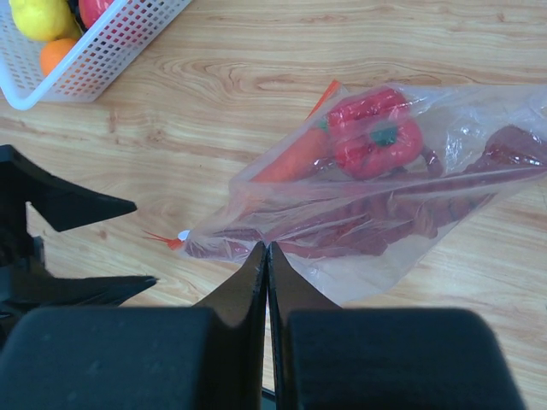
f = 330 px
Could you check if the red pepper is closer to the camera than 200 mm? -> no
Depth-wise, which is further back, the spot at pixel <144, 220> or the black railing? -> not in view
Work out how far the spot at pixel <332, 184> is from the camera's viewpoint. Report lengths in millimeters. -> 348
